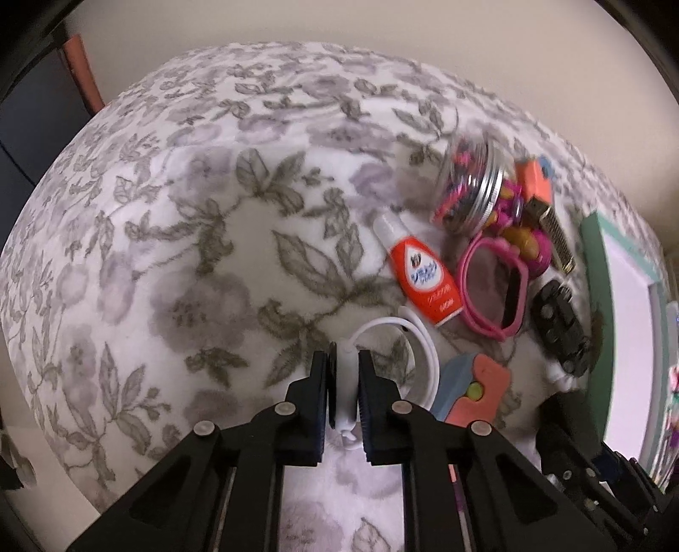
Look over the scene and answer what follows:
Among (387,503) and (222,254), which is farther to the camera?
(222,254)

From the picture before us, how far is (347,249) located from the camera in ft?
0.542

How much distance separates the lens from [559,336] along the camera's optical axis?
0.417 ft

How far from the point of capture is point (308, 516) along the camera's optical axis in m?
0.108

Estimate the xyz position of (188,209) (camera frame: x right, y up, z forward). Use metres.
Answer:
(-0.117, 0.065, 0.172)

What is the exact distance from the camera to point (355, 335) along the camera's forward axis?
5.51 inches

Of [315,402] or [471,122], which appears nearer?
[315,402]

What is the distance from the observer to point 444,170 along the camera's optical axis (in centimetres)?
14.0

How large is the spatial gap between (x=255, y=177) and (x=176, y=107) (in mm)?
224

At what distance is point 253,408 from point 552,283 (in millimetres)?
211

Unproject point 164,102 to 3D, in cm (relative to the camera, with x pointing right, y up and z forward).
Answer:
(-25.7, 28.0, 24.2)

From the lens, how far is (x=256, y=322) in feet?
0.480

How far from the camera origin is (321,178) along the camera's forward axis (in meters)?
0.185

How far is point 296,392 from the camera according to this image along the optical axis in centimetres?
8.5

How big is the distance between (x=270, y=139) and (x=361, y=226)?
125 mm

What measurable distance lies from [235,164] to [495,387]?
24.5cm

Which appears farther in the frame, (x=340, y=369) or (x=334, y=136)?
(x=334, y=136)
